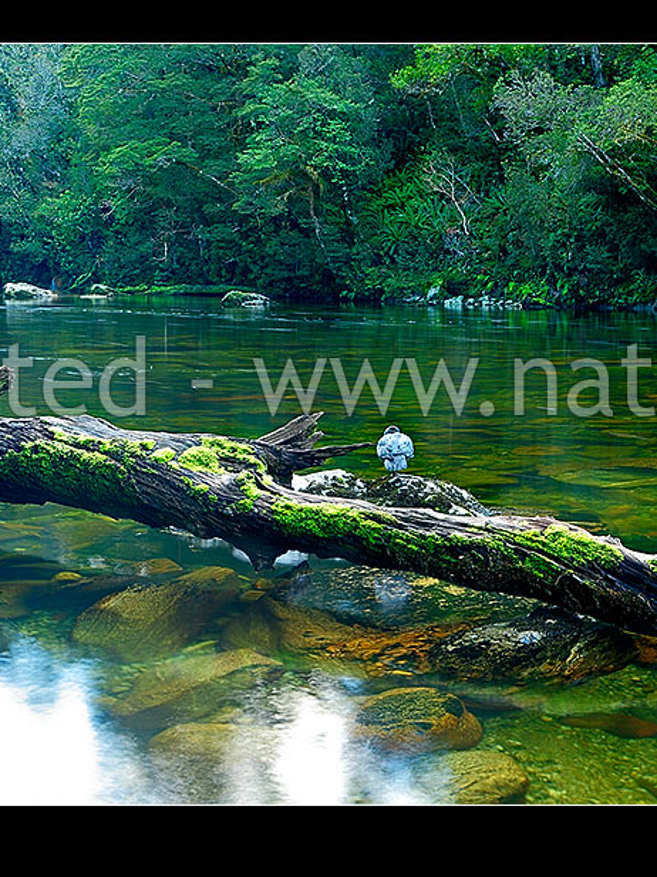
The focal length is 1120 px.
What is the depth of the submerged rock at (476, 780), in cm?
287.9
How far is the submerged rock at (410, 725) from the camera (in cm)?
317.4
